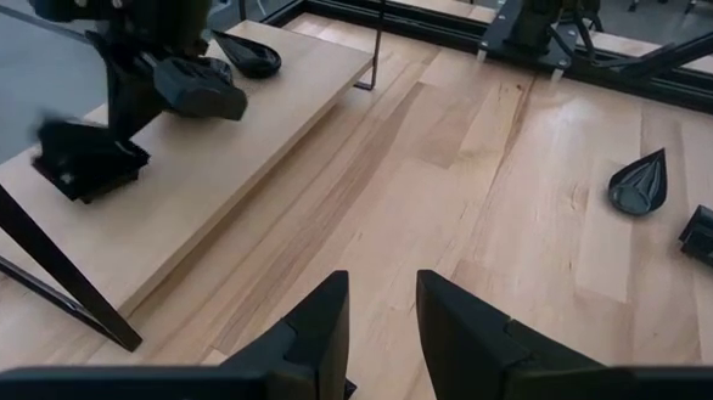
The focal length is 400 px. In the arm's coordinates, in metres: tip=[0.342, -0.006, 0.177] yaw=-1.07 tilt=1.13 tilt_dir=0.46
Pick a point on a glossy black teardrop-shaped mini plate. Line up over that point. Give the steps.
Glossy black teardrop-shaped mini plate: at (636, 182)
Spot straight below the gripper: below the picture
Error right in the picture ~ 0.289 m
Error up in the picture ~ 0.239 m
Picture right, in the arm's axes = (cos(yaw), sin(yaw)) = (cos(-1.07), sin(-1.07)) = (0.480, -0.877)
Picture up, in the arm's axes = (-sin(yaw), cos(yaw)) = (0.877, 0.480)
Move = error right * picture right + error up * picture up = 0.289 * (0.480, -0.877) + 0.239 * (0.877, 0.480) = (0.348, -0.139) m
New position = tip + move = (0.342, -0.006) + (0.348, -0.139) = (0.690, -0.145) m
Distance to move = sqrt(0.348**2 + (-0.139)**2) = 0.375 m
Lined up before moving (within 0.02 m)? 0.375 >= 0.02, so no
